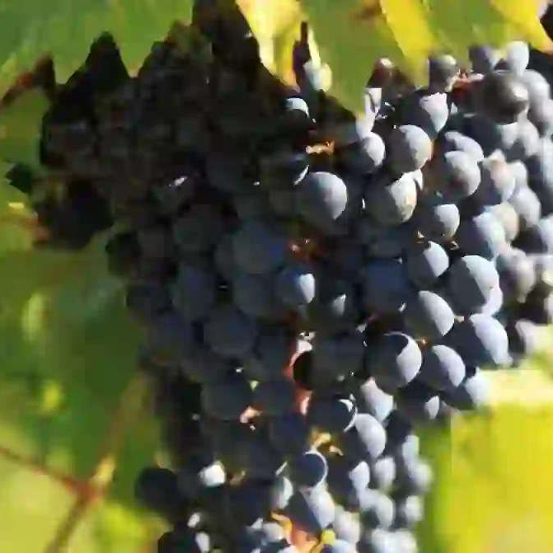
Question: How far are the surface at (396, 148) and the individual grape at (480, 341) from each other in mm? Roughly is fine.
Answer: 51 millimetres

Question: Compute the norm of the vector from the surface at (378, 2) to the surface at (418, 215). I need it in mm. Roughly is fine.
Answer: 46 millimetres

Question: Could you estimate how far the individual grape at (480, 341) is from the camera in mm? Roughly is fine.
Answer: 443 millimetres

